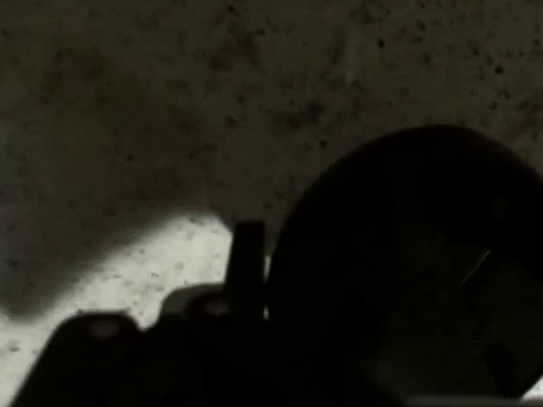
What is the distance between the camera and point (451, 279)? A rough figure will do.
154 millimeters.
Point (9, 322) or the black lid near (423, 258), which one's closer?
The black lid near (423, 258).
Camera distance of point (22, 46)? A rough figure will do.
233 millimeters.
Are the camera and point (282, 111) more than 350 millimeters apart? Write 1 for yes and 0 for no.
0
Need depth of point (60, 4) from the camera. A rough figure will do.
226 millimeters.
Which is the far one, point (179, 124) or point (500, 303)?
Point (179, 124).
